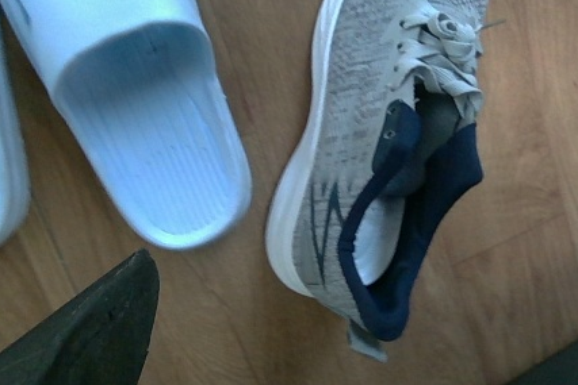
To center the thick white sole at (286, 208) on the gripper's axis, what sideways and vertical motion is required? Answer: Left by 3.1 cm, then down by 12.2 cm.
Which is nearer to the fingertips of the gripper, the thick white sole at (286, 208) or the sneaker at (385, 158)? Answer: The sneaker.
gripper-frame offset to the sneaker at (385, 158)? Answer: Right by 2.1 cm, then down by 6.3 cm, then forward by 14.8 cm.
